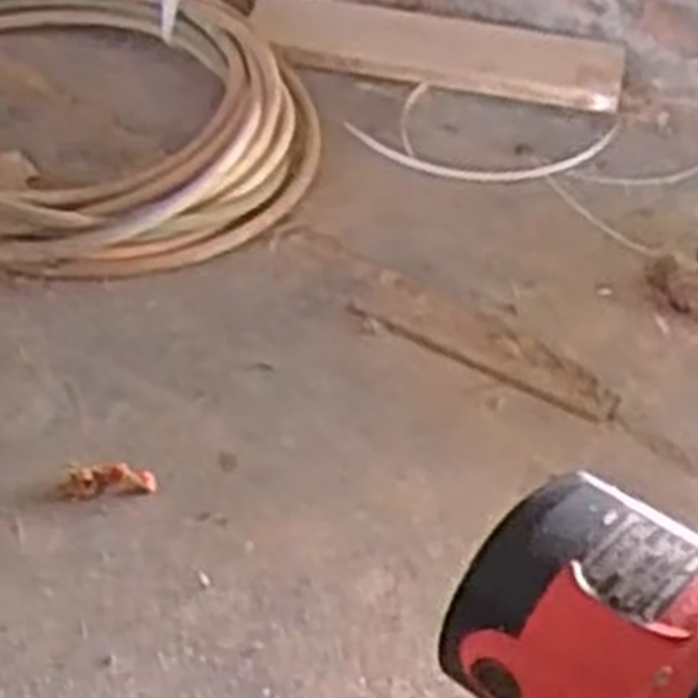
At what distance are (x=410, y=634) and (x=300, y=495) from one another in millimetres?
127

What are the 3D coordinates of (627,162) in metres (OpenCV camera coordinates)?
(0.242, -0.160, 1.223)

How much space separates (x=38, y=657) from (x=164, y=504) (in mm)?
142

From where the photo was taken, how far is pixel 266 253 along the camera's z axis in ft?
3.504

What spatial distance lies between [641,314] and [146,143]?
441 mm

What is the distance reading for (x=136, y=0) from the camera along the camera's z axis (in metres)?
1.254

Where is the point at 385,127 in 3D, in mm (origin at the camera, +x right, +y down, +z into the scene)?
(31, -193, 1221)

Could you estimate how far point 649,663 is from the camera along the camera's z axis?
486mm

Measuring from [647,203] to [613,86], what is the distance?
0.140 meters

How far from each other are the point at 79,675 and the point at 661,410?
1.492ft

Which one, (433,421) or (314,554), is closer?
(314,554)

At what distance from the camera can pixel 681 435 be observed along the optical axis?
3.148 ft

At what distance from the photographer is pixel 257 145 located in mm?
1098

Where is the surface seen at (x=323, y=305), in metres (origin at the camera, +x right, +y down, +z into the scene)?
(-0.020, -0.032, 1.038)

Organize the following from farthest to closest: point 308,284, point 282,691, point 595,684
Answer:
1. point 308,284
2. point 282,691
3. point 595,684

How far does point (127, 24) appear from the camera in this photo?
126.5cm

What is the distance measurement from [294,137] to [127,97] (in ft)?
0.561

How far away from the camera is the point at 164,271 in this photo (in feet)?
3.416

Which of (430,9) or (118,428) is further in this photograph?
(430,9)

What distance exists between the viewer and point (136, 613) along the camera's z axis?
0.801 metres

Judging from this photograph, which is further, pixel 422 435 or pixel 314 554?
pixel 422 435

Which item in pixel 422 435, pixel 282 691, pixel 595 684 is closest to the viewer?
pixel 595 684

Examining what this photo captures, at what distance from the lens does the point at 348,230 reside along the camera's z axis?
109.4 cm
